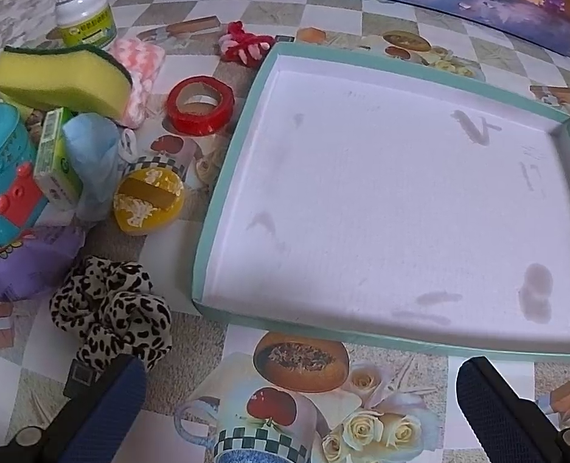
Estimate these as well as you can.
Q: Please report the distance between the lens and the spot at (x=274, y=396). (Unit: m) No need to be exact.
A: 0.19
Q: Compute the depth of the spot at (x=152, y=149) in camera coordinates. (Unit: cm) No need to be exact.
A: 27
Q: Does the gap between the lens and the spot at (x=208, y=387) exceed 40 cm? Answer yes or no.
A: no
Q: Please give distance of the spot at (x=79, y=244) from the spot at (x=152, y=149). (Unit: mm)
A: 103
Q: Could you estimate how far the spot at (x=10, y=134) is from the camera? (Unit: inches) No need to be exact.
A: 7
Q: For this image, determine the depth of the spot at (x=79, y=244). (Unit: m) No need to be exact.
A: 0.20
